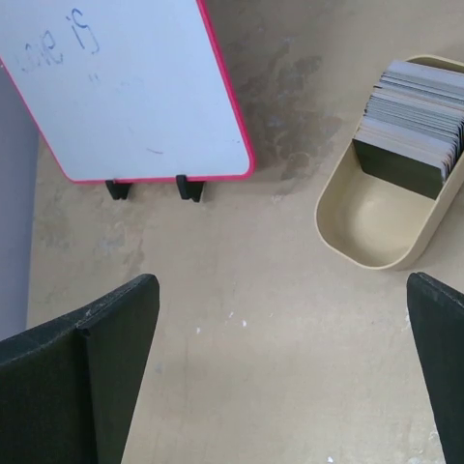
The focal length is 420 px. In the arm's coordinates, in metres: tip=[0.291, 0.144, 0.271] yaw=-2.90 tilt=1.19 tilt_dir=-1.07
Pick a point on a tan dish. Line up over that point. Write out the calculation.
Tan dish: pixel (376, 219)
Where the gripper would land: (447, 310)
Gap right in the picture ≈ -0.059 m
Gap up in the picture ≈ 0.089 m
Picture right, in the arm's axes = (cos(yaw), sin(yaw)) = (cos(-2.90), sin(-2.90)) = (-0.971, -0.239)
Picture up, in the arm's axes = (-sin(yaw), cos(yaw)) = (0.239, -0.971)
Move = gap right × picture right + gap up × picture up = -0.059 × (-0.971, -0.239) + 0.089 × (0.239, -0.971) = (0.079, -0.072) m
Target = tip + move = (0.291, 0.144) + (0.079, -0.072) = (0.370, 0.072) m
Distance to move = √(0.079² + (-0.072)²) = 0.107 m
Lined up to begin with (within 0.02 m)? 0.107 ≥ 0.02, so no
